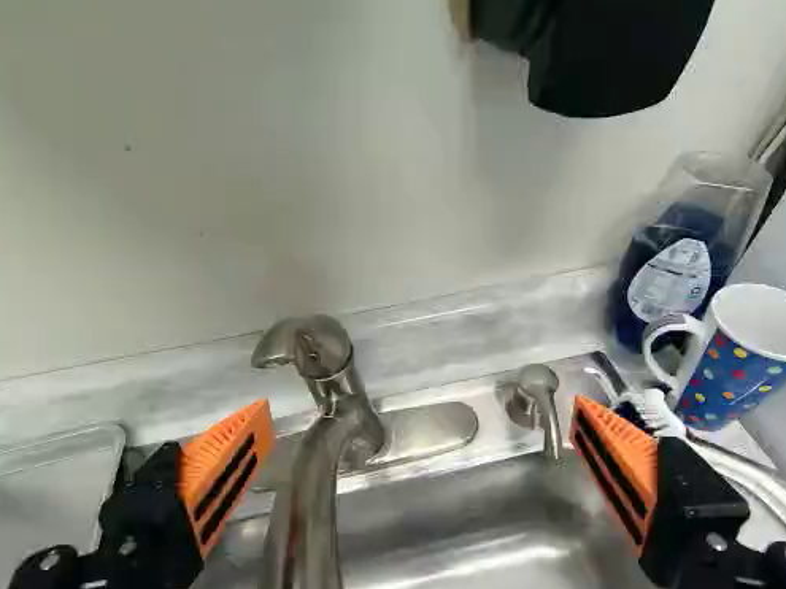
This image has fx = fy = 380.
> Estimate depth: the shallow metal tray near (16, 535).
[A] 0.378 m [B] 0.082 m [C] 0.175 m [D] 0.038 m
[A] 0.378 m
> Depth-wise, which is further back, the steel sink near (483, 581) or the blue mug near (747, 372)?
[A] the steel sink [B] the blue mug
[A] the steel sink
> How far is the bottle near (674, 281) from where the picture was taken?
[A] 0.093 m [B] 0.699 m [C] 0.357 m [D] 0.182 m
[C] 0.357 m
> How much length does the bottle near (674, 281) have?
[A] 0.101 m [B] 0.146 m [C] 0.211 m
[C] 0.211 m
